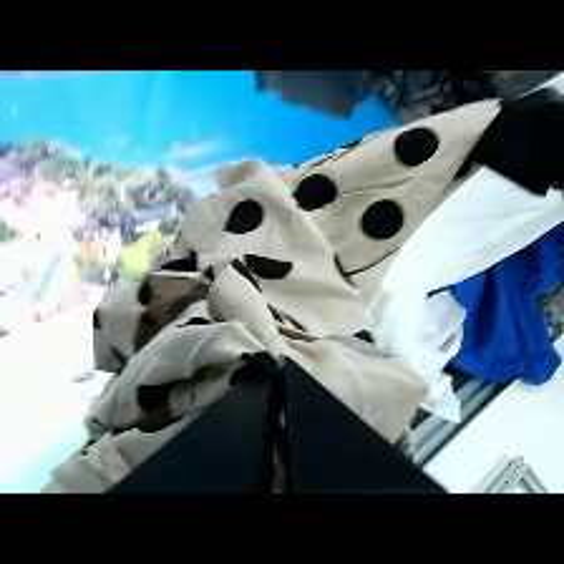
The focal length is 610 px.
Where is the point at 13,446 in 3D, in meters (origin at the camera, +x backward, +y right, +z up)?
(-0.510, -0.210, -0.131)

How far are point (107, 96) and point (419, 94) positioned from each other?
58.3 centimetres

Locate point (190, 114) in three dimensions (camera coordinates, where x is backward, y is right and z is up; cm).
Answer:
(-80.8, -9.8, 23.6)

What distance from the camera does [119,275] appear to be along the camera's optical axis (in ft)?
2.066

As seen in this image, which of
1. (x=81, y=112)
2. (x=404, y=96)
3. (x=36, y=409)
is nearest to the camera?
(x=36, y=409)

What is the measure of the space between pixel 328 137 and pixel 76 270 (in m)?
0.470

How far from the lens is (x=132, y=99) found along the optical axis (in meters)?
0.774

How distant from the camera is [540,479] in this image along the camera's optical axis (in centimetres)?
74.6

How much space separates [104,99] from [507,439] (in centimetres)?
65.8

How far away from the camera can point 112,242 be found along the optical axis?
64.6 cm

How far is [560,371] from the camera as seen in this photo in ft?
2.839

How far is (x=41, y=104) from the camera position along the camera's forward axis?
2.306 ft

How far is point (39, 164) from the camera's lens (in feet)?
2.157

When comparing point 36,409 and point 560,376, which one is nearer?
point 36,409

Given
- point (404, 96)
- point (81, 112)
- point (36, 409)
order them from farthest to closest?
point (404, 96)
point (81, 112)
point (36, 409)

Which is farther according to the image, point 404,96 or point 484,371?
point 404,96

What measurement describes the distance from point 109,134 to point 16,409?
1.165ft

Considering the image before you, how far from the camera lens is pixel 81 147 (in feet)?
2.285

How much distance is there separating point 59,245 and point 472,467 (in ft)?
1.732

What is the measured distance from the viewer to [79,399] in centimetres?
54.8

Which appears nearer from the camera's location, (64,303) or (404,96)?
(64,303)

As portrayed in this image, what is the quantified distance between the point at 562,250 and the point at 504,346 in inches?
6.02

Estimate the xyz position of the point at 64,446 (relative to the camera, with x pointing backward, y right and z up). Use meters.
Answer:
(-0.522, -0.172, -0.135)
